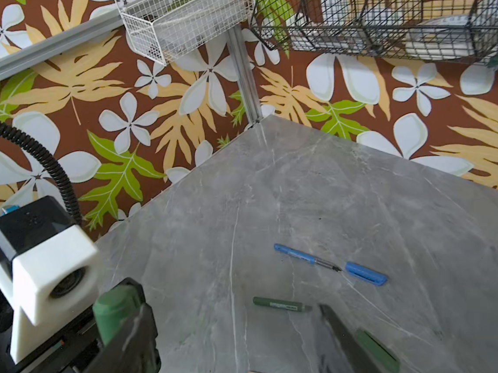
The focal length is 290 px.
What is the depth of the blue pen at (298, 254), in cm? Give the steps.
Actual size ~ 12.0 cm
Edge pixels: (274, 246), (341, 269)
Apparent size = sqrt((341 - 274)**2 + (269 - 246)**2) = 71 px
Distance = focal length * actual size / apparent size = 290 * 12.0 / 71 = 49.0 cm
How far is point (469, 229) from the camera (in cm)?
46.6
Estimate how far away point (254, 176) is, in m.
0.73
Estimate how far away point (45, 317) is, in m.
0.14
